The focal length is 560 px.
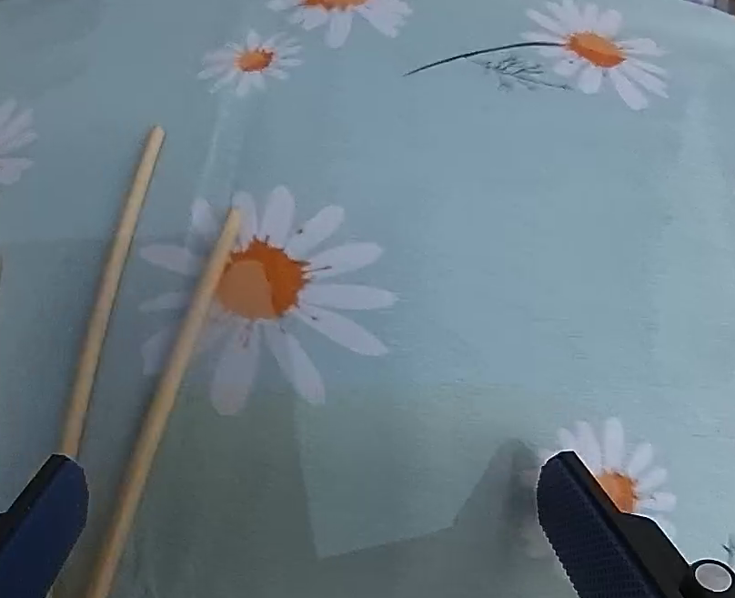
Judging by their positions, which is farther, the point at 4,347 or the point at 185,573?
the point at 4,347

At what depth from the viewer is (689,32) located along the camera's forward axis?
20.2 cm

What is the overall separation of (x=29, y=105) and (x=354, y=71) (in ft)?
0.42

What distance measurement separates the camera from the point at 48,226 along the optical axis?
15.5cm

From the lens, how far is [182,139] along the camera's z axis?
16.9 centimetres

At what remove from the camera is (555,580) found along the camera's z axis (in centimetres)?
11.1

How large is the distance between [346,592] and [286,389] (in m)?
0.05

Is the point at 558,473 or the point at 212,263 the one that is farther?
the point at 212,263

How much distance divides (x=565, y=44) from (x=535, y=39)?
0.041 ft

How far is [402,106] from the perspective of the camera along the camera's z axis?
175mm

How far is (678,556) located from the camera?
2.90 inches

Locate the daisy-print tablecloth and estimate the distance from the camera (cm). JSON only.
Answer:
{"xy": [489, 263], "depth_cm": 14.8}

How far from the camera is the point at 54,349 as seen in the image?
136 mm

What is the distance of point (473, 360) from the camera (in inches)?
5.35

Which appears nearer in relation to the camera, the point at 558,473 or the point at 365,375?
the point at 558,473

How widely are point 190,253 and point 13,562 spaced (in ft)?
0.32

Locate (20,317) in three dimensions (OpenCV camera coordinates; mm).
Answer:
(-100, 5, 140)

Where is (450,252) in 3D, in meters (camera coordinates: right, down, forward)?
(0.022, -0.012, 0.150)
